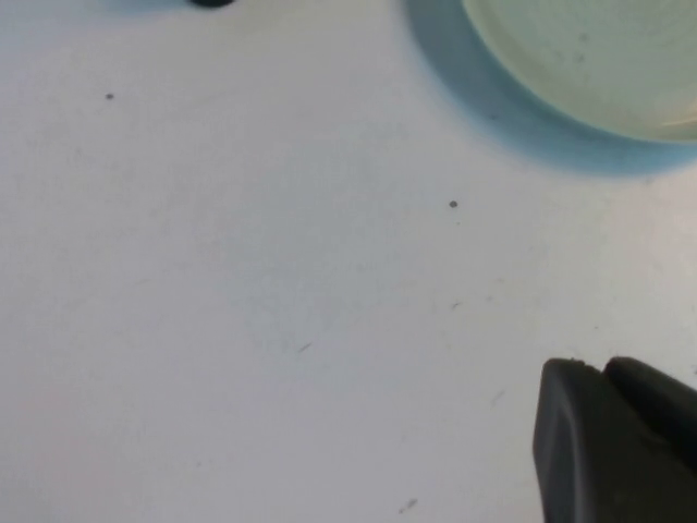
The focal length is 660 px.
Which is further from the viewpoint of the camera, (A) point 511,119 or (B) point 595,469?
(A) point 511,119

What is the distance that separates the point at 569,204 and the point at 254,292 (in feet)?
0.493

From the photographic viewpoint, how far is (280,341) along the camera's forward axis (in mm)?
299

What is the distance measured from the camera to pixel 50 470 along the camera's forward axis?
28.3 centimetres

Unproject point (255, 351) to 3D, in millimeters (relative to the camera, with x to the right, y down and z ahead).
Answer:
(-43, 38, 298)

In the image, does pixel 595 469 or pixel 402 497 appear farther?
pixel 402 497

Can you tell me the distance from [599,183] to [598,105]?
37 mm

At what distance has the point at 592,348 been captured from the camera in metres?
0.292

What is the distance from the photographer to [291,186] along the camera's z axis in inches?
12.42

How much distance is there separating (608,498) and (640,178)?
0.259 m

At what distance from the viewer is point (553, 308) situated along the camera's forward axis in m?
0.296

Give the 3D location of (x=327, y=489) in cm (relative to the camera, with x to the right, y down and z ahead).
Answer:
(-1.0, 9.5, 28.4)

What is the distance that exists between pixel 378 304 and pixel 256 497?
98mm

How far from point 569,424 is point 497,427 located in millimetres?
197

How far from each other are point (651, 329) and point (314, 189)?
0.164 meters

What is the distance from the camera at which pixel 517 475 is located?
0.282 metres

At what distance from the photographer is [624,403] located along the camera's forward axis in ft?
0.329

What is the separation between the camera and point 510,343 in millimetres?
294

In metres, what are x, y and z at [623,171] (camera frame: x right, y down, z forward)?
(0.125, -0.044, 0.307)

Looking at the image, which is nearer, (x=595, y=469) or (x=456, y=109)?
(x=595, y=469)

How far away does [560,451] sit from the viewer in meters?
0.103
